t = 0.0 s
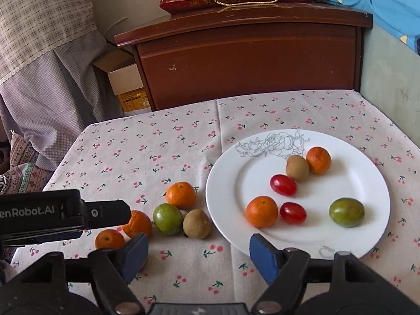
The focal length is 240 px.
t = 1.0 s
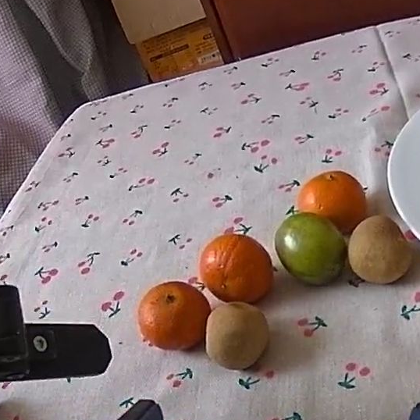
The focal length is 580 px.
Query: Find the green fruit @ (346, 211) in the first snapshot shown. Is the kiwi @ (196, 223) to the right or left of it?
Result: left
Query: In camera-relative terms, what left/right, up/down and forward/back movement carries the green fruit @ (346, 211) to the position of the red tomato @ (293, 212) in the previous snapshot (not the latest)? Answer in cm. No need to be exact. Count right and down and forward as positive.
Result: -5, +0, +2
